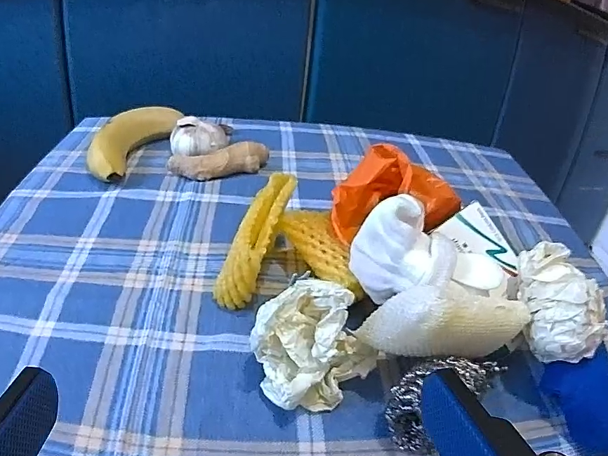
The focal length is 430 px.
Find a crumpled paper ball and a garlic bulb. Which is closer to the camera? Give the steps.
Crumpled paper ball: pixel (302, 349), depth ≈ 18.8 cm
Garlic bulb: pixel (197, 135), depth ≈ 39.1 cm
Compare the depths: 18.8 < 39.1
Closer: crumpled paper ball
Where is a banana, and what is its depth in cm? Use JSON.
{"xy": [127, 138], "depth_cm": 40.5}
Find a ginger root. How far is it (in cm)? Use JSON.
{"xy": [218, 163], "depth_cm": 37.5}
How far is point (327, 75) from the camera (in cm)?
66.9
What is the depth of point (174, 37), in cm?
58.1
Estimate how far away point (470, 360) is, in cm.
19.4
